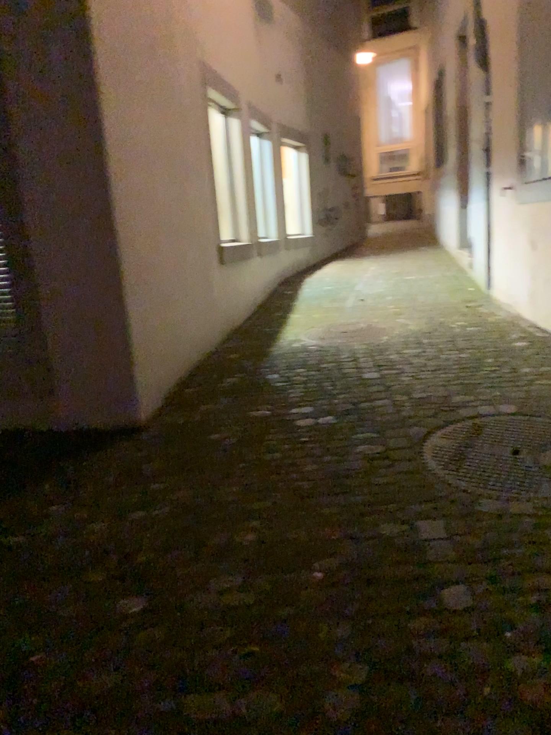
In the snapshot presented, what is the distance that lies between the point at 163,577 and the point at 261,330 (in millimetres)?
3070

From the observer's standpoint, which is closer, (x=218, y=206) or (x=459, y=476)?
(x=459, y=476)

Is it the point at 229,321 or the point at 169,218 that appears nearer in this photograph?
the point at 169,218

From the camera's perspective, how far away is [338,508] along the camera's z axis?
7.24ft

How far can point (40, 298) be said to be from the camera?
3229 mm

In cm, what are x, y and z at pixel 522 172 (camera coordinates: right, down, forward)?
(168, -127, 412)

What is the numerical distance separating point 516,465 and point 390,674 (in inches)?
45.6

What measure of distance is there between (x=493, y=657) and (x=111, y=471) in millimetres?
1799

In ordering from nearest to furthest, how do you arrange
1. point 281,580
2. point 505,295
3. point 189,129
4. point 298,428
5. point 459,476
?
point 281,580 < point 459,476 < point 298,428 < point 189,129 < point 505,295

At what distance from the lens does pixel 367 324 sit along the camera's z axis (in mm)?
4672

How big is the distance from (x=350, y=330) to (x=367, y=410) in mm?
1632

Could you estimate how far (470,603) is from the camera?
1668mm

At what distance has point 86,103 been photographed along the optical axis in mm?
2873

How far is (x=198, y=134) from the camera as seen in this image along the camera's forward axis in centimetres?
423

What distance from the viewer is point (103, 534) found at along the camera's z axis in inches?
87.4

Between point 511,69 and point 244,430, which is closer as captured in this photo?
point 244,430

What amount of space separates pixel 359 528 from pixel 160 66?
2973 mm

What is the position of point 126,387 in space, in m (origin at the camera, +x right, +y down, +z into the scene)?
(-0.76, 0.14, 3.13)

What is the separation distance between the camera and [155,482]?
101 inches

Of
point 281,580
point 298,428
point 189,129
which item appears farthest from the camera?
point 189,129

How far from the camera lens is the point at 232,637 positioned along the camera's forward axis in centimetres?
165

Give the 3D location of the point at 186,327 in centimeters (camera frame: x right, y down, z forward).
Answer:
(-57, -21, 395)

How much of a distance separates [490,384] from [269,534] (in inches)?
64.0
